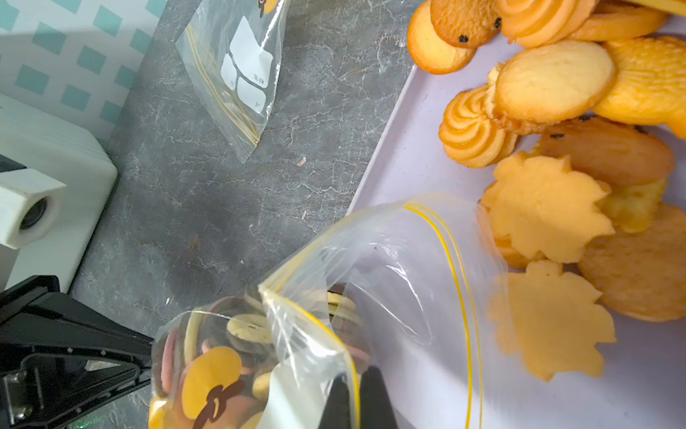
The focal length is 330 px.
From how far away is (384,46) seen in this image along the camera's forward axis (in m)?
0.228

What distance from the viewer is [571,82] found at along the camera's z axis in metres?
0.127

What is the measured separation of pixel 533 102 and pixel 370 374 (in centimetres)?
11.9

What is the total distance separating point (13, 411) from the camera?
0.177m

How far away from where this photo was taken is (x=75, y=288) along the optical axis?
17.94 inches

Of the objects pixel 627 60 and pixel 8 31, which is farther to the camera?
pixel 8 31

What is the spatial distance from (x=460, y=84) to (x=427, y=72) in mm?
23

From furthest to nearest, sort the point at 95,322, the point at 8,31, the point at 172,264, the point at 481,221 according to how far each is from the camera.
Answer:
the point at 8,31
the point at 172,264
the point at 95,322
the point at 481,221

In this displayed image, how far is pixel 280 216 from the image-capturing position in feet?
0.836

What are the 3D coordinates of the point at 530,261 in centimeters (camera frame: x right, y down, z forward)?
(8.1, 1.9, 14.0)

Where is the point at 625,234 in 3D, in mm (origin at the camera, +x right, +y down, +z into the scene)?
(111, 7, 125)

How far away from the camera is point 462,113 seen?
16.9cm

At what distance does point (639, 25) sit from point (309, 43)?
218 millimetres

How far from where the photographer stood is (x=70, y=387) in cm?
19.3

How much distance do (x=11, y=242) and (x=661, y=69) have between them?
11.68 inches

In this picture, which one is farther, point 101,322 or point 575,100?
point 101,322

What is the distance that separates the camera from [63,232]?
0.422 m

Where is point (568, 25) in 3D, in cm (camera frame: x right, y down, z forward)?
(9.2, -7.2, 13.0)

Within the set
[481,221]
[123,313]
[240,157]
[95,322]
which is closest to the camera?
[481,221]

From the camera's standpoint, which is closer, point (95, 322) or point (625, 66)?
point (625, 66)

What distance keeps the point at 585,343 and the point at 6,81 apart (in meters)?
0.684

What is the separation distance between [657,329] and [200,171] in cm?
34.7

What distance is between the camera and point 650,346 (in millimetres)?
122
